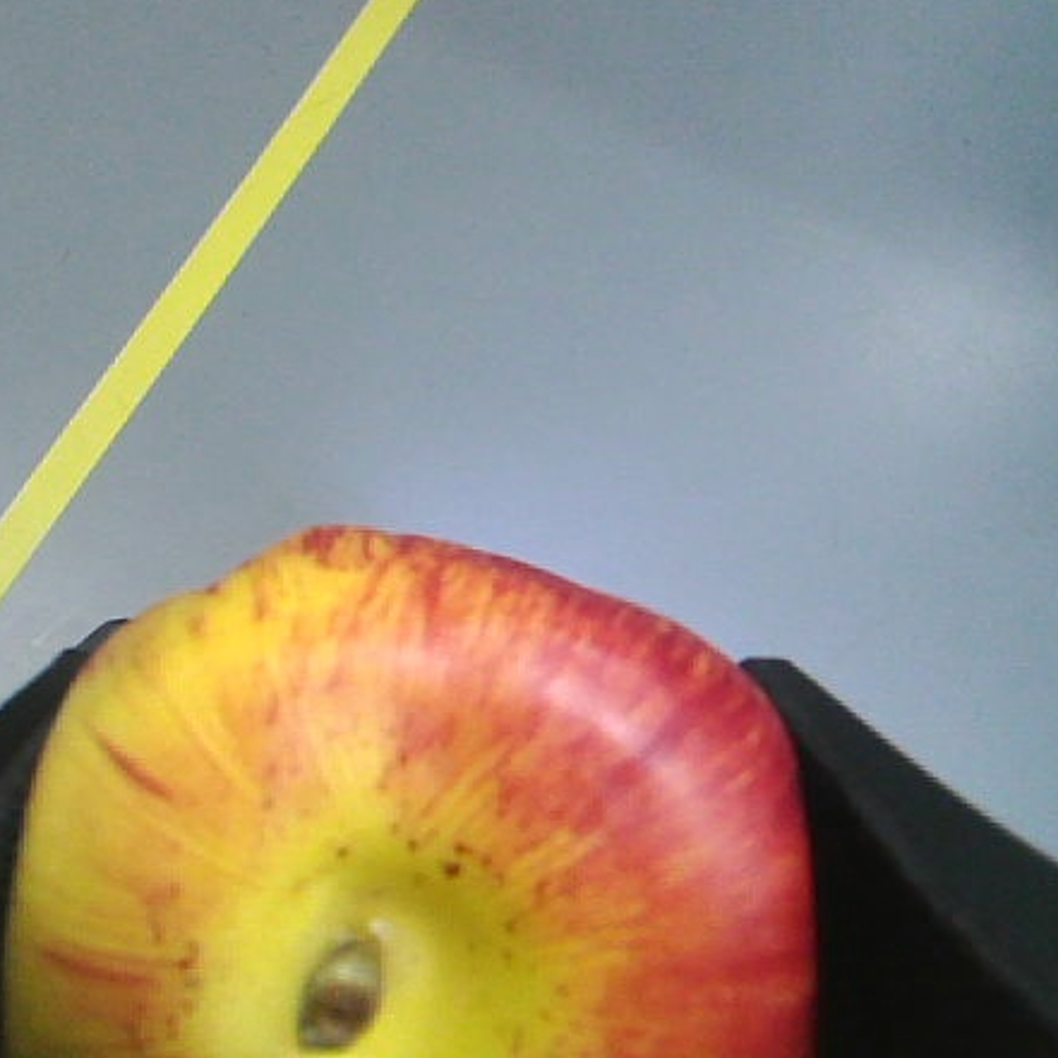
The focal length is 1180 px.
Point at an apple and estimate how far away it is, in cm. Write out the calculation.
Position in the image: (394, 795)
Opposite edges: (32, 792), (797, 792)
Apparent size = 797 - 32 = 765 px
True size ≈ 6.2 cm
Distance from the camera = focal length × true size / apparent size = 1180 × 6.2 / 765 = 9.6 cm
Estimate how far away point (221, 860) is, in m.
0.089
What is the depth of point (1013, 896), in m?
0.081
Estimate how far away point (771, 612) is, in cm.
115.9
